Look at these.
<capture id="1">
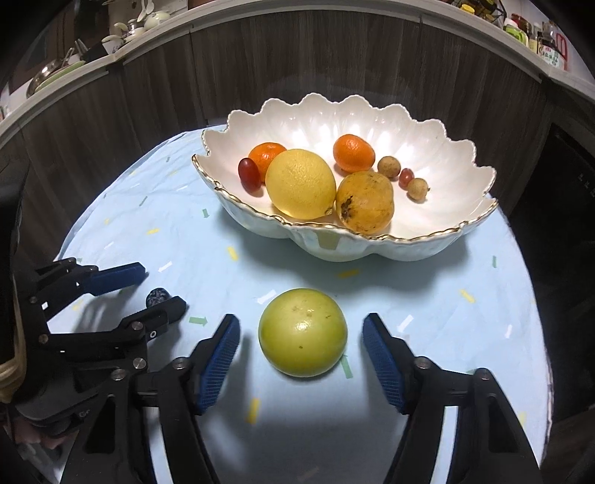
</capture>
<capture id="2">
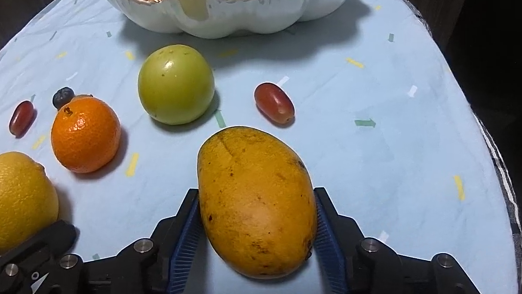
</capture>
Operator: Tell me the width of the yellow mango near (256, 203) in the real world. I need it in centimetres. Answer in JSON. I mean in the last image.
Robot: {"estimate_cm": 4.6}
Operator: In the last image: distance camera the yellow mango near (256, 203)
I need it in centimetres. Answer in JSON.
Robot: {"estimate_cm": 9.2}
